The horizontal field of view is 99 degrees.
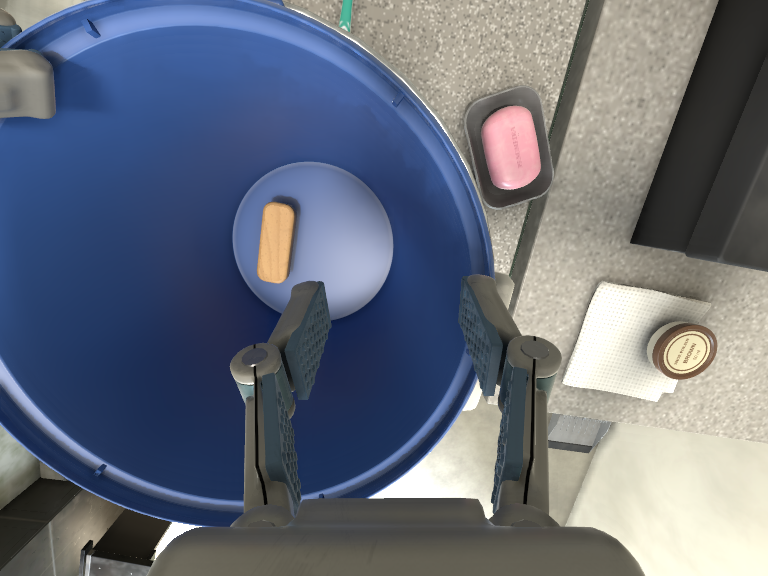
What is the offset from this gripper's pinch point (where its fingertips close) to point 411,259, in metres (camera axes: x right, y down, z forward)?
(0.023, -0.040, 0.185)

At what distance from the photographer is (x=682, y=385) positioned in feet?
1.596

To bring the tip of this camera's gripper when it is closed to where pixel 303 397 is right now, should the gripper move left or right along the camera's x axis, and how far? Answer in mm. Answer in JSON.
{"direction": "left", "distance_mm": 32}

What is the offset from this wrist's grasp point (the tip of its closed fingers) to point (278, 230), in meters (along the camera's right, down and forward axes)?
(-0.125, -0.078, 0.239)

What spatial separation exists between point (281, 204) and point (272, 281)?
0.091 m

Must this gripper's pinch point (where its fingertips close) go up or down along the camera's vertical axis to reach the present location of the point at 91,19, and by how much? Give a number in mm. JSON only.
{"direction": "up", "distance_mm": 126}

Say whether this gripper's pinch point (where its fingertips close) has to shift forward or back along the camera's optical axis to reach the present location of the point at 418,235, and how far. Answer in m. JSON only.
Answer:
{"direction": "forward", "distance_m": 0.141}

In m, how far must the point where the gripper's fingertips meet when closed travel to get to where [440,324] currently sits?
0.099

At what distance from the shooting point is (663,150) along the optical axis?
0.400 m

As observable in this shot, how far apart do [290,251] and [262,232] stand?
37 millimetres

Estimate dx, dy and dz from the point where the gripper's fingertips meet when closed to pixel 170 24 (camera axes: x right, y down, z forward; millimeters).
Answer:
(-97, -127, 7)

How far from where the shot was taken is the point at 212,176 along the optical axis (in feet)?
1.031

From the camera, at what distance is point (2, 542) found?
1.023 m

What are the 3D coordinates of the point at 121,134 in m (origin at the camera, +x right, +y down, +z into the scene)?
(-0.163, -0.095, 0.202)

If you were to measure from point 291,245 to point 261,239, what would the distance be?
0.111 ft

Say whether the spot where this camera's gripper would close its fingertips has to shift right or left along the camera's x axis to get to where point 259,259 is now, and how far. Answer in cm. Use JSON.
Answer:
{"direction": "left", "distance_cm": 15.0}

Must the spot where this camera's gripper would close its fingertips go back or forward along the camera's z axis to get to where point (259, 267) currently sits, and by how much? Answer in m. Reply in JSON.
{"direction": "forward", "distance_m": 0.250}

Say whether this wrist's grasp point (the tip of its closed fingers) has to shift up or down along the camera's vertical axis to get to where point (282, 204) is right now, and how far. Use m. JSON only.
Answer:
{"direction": "up", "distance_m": 0.107}

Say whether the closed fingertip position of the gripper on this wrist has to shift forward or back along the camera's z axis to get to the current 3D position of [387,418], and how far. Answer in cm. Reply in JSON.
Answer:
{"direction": "forward", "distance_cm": 9.7}

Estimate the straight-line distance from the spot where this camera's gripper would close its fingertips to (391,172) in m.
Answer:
0.154
